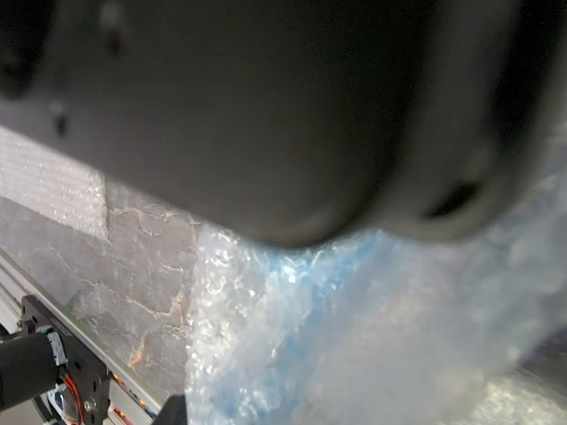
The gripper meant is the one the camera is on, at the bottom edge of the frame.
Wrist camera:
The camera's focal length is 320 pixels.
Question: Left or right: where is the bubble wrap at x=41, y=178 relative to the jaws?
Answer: Relative to the gripper, the bubble wrap at x=41, y=178 is on the left.

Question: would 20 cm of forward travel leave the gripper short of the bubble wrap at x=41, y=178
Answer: Yep

